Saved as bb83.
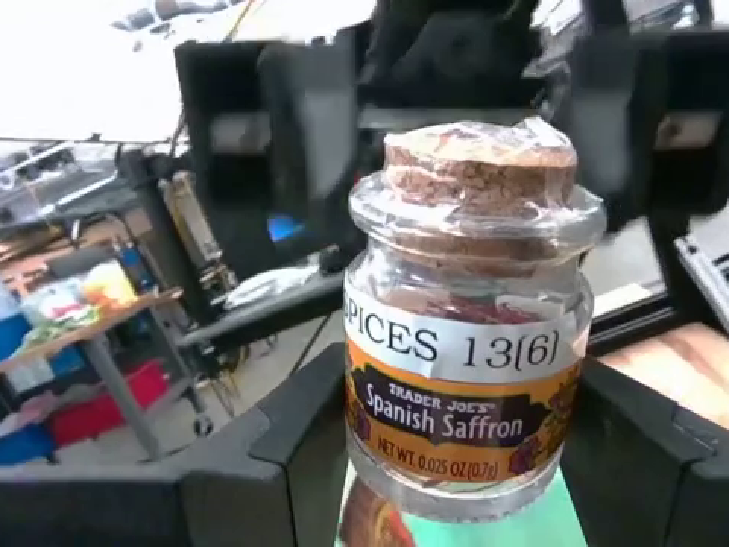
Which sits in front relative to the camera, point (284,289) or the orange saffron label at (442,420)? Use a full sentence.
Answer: Of point (284,289) and the orange saffron label at (442,420), the camera is closer to the orange saffron label at (442,420).
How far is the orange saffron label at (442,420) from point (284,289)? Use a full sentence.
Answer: The real-world distance between the orange saffron label at (442,420) and point (284,289) is approximately 103.9 cm.
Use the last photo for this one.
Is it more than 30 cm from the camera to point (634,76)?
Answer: nope
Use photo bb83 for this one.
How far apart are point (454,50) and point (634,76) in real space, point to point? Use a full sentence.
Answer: The straight-line distance between point (454,50) and point (634,76) is 5.9 cm.
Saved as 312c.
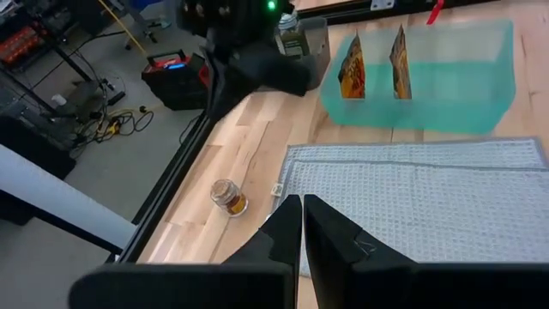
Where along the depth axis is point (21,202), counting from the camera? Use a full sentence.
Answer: The camera is separated from point (21,202) by 105.9 cm.
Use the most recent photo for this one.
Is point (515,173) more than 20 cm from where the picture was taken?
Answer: yep
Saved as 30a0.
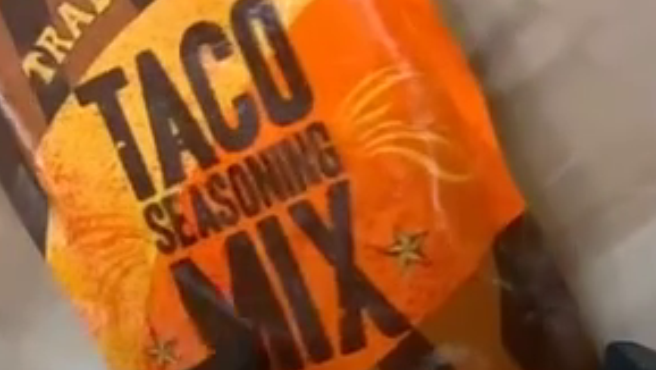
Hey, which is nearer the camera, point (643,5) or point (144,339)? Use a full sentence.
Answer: Of the two, point (643,5) and point (144,339), the one nearest the camera is point (643,5).
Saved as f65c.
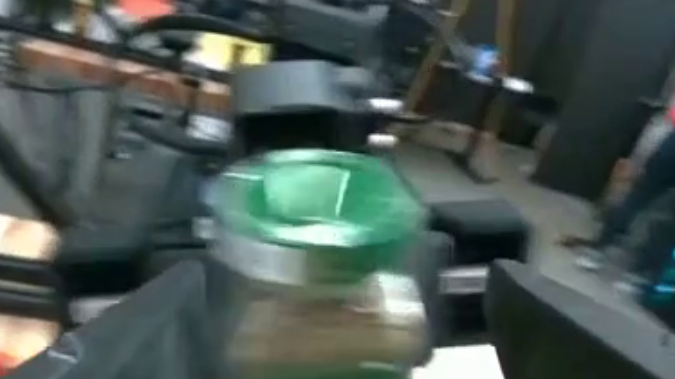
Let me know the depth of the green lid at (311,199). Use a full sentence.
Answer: From the viewpoint of this photo, the green lid at (311,199) is 13.3 cm away.
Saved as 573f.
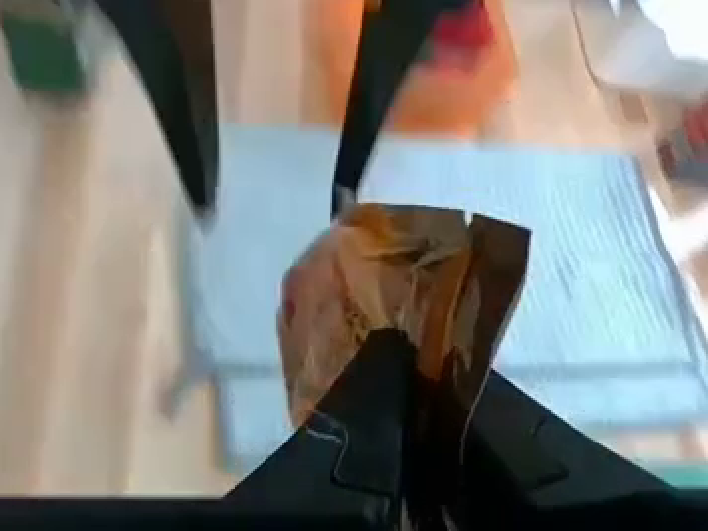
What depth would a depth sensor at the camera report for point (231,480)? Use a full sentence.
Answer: Measured from the camera, point (231,480) is 34.7 cm away.
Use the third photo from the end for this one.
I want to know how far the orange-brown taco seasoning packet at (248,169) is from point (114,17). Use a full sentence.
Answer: A straight line from the orange-brown taco seasoning packet at (248,169) to point (114,17) would be 3.0 cm long.
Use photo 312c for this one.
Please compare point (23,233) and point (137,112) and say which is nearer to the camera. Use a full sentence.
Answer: Of point (23,233) and point (137,112), the camera is closer to point (23,233).
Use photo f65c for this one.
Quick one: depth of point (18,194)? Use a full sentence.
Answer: The camera's distance to point (18,194) comes out to 50.4 cm.
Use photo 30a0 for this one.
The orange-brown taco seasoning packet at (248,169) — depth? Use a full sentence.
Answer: The z-distance from the camera to the orange-brown taco seasoning packet at (248,169) is 10.7 cm.
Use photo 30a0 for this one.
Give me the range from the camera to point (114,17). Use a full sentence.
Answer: The estimated depth of point (114,17) from the camera is 11.2 cm.
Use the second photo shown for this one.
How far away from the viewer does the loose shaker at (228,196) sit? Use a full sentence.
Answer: Measured from the camera, the loose shaker at (228,196) is 40.7 cm away.
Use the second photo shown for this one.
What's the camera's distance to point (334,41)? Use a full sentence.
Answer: The depth of point (334,41) is 64.8 cm.
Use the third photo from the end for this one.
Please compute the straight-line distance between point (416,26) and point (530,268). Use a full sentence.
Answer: The direct distance between point (416,26) and point (530,268) works out to 3.7 cm.
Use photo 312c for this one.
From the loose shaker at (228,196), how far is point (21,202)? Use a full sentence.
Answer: The real-world distance between the loose shaker at (228,196) and point (21,202) is approximately 112.9 cm.
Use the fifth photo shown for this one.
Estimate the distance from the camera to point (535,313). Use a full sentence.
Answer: From the lens, point (535,313) is about 43.8 cm away.
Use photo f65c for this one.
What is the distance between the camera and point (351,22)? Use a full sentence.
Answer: Judging by eye, point (351,22) is 27.2 cm from the camera.
